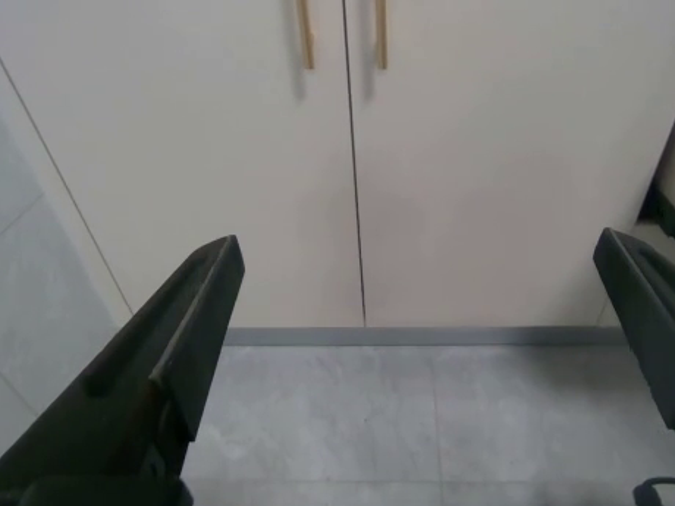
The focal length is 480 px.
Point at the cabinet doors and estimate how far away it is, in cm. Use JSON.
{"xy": [361, 129], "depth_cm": 61.0}
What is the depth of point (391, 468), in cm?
79.3
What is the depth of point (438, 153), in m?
0.63
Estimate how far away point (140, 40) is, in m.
0.53
